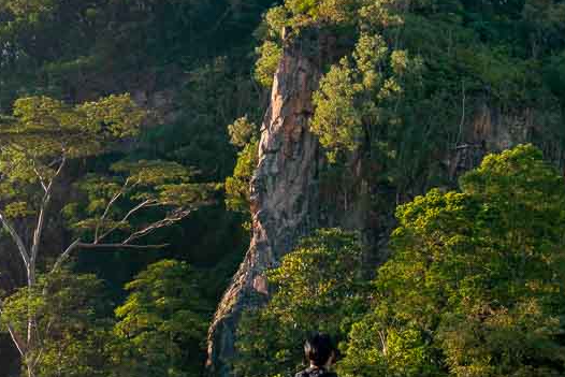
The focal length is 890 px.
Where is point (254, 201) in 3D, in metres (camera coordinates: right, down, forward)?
(-1.05, 0.49, 33.63)

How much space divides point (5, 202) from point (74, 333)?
11847 mm

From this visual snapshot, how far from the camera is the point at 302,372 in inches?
258

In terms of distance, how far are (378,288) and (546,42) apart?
21.7 m

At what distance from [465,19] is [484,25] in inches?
38.1

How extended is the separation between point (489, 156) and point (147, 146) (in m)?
22.3

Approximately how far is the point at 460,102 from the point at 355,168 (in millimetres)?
4776

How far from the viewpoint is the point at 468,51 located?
35.3 metres

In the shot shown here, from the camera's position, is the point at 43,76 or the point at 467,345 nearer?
the point at 467,345

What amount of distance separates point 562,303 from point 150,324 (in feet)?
47.7

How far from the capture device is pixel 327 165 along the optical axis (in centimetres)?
3334

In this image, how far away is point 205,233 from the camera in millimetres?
40747

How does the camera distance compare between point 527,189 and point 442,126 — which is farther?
point 442,126

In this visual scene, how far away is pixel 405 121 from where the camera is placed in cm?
3261

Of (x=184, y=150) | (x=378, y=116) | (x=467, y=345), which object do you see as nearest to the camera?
(x=467, y=345)

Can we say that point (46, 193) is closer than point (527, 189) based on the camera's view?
No

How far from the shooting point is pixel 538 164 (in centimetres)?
2353

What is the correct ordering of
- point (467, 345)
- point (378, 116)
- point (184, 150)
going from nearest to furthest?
point (467, 345), point (378, 116), point (184, 150)

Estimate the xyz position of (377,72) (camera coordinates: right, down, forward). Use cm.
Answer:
(351, -427, 3254)

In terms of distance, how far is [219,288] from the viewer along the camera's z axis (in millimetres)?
36557

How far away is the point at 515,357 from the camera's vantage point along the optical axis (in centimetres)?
2124

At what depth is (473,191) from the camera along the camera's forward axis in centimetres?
2375

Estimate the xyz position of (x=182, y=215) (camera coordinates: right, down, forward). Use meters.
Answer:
(-3.89, 1.06, 35.00)
